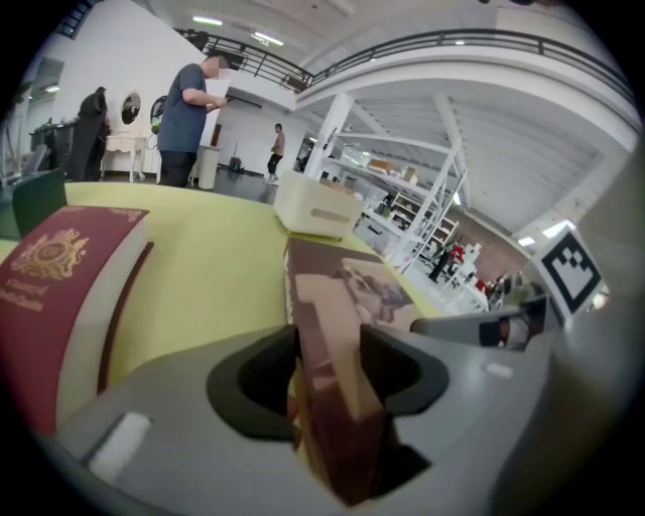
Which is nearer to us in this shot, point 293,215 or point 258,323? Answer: Point 258,323.
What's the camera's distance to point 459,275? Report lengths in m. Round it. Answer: 3.70 m.
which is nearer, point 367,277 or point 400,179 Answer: Point 367,277.
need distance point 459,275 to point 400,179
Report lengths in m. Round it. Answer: 4.35 m.
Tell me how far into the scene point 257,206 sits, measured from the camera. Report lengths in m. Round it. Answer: 0.43 m.
